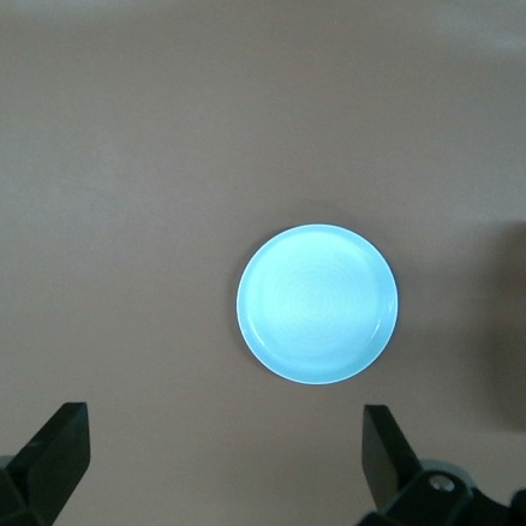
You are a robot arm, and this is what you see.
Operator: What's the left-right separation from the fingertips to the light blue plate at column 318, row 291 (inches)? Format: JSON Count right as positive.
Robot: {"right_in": 3.4}
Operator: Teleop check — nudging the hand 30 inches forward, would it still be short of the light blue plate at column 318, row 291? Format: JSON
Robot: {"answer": false}
